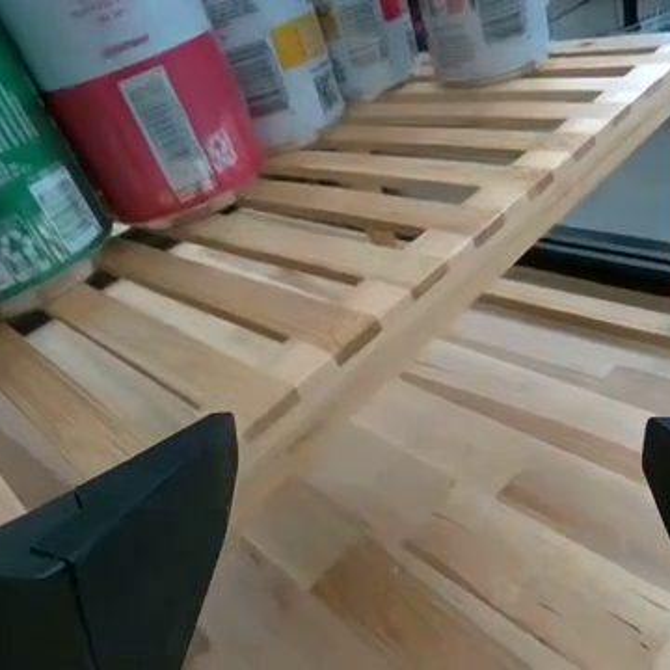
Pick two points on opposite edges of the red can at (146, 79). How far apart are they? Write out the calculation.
True span ≈ 6.1 cm
Edge pixels: (62, 126), (217, 41)
Span in pixels = √((217 - 62)² + (126 - 41)²) = 177 px
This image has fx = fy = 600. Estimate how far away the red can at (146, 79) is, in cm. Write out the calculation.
Depth = focal length × true span / span in pixels = 600 × 6.1 / 177 = 20.7 cm
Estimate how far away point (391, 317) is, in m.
0.149
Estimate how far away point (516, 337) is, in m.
0.396
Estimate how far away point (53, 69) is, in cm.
19.0
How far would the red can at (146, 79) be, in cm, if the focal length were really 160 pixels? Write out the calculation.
Depth = focal length × true span / span in pixels = 160 × 6.1 / 177 = 5.5 cm
